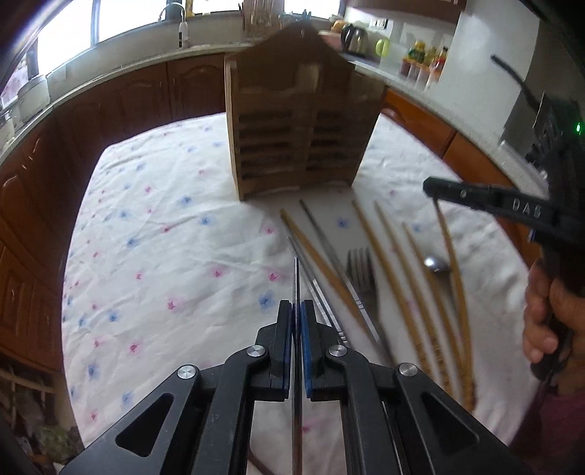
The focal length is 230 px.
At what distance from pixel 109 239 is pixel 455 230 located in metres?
0.373

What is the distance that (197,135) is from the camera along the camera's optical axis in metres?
0.281

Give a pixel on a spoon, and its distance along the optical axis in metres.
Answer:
(435, 264), 0.183 metres

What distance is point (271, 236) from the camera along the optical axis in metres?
0.182

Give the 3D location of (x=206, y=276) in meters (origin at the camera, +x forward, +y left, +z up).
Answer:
(0.155, 0.066, -0.020)

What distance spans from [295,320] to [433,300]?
0.126m

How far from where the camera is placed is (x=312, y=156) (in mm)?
187

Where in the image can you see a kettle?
(354,37)

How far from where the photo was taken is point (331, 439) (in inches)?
3.88

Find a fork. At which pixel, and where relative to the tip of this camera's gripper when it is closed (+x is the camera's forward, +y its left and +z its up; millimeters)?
(360, 274), offset (38, -50, 16)

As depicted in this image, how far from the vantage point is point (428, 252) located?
0.190 metres

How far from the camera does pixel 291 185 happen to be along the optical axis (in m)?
0.207

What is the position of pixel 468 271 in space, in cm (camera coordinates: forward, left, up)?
(18.3, -17.9, -2.2)

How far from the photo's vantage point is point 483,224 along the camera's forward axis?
0.233 metres

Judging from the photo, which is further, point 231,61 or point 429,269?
point 429,269

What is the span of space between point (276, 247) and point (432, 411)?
0.497 feet

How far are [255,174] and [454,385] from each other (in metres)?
0.241

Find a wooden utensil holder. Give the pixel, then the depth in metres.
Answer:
(296, 124), 0.156 metres

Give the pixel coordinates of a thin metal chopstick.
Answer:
(296,281)

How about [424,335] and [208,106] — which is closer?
[424,335]

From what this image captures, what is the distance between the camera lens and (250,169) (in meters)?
0.178

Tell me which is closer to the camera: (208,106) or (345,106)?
(345,106)
